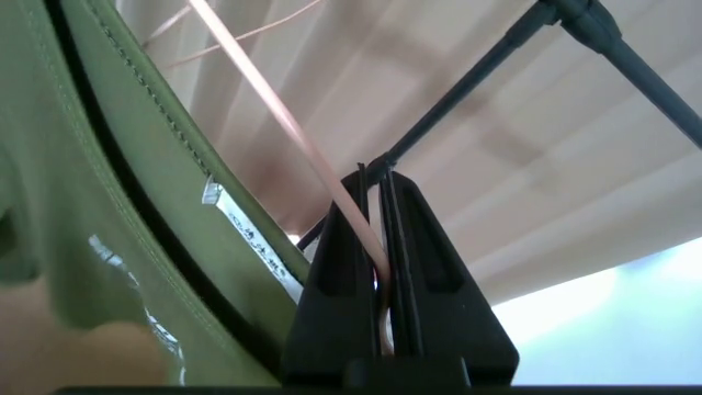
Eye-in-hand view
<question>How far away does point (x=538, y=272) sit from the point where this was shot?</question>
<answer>1.13 m</answer>
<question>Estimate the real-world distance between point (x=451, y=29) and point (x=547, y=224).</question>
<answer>0.66 m</answer>
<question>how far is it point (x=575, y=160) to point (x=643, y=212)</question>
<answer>0.22 m</answer>
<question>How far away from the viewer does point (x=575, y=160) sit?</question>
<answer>0.87 m</answer>
